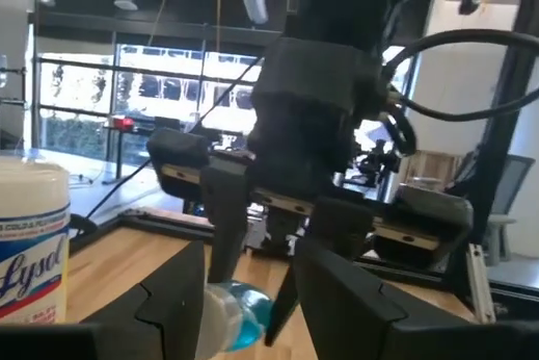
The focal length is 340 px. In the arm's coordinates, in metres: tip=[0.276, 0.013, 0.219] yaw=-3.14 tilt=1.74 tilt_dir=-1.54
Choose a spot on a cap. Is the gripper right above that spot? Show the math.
Cap: pixel (212, 318)
Going straight down, the gripper lands at: (239, 325)
Error right in the picture ≈ -0.010 m
Error up in the picture ≈ -0.010 m (measured in the arm's xy plane; from this camera angle, the point appears above the landing spot)
Picture right, in the arm's axes = (cos(yaw), sin(yaw)) = (cos(-3.14), sin(-3.14)) = (-1.000, -0.002)
Picture up, in the arm's axes = (-sin(yaw), cos(yaw)) = (0.002, -1.000)
Move = error right × picture right + error up × picture up = -0.010 × (-1.000, -0.002) + (-0.010) × (0.002, -1.000) = (0.010, 0.010) m
Target = tip + move = (0.276, 0.013) + (0.010, 0.010) = (0.286, 0.023) m
Distance to move = √(0.010² + 0.010²) = 0.014 m
Lined up (within 0.02 m)? 0.014 < 0.02, so yes
